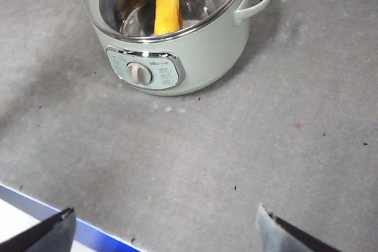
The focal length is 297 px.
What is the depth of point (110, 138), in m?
0.496
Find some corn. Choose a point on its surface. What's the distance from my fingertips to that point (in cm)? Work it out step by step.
Where the fingertips would meet: pixel (171, 215), depth ≈ 13.4 cm
Corn: pixel (167, 15), depth ≈ 47.1 cm
Forward = object depth − fingertip depth = 47.1 − 13.4 = 33.7 cm
Right of the fingertips ≈ -0.7 cm
Down from the fingertips ≈ -25.0 cm
Total distance = √(forward² + right² + down²) = √(33.7² + (-0.7)² + (-25.0)²) = 42.0 cm
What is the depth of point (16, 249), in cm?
8.9
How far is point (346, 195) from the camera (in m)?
0.385
